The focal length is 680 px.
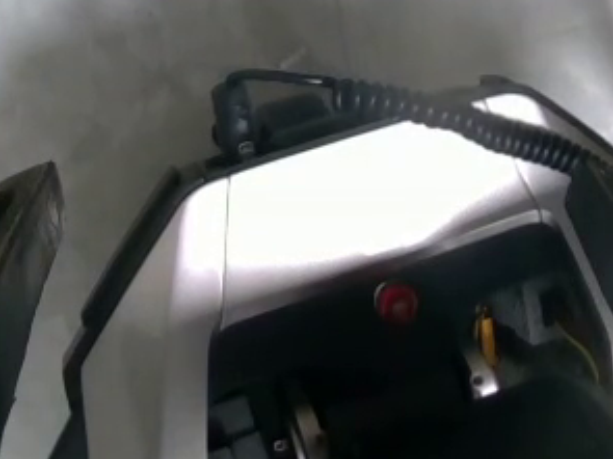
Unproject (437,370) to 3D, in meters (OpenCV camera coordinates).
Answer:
(0.093, 0.102, 0.499)

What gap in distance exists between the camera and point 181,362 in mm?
420

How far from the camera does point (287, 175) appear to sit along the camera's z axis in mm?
411

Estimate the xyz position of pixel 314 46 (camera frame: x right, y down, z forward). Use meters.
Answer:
(0.006, -0.170, 0.633)

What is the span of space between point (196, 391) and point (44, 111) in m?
0.297

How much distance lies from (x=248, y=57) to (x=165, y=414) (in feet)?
1.099

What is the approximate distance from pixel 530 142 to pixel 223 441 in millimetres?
285

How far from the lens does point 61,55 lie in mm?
565

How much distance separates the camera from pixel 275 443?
47.4cm

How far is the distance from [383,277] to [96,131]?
11.75 inches

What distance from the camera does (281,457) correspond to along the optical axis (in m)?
0.473

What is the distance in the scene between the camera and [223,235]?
0.409m

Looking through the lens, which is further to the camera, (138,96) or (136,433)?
(138,96)

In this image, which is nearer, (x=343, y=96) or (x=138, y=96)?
(x=343, y=96)

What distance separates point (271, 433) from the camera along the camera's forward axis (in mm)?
472

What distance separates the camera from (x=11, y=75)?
0.557 m

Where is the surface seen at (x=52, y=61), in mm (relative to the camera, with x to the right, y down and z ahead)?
(-217, -143, 564)

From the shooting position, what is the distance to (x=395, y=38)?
2.145 ft

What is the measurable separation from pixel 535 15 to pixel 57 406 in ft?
2.012

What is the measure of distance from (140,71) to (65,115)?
0.248 feet
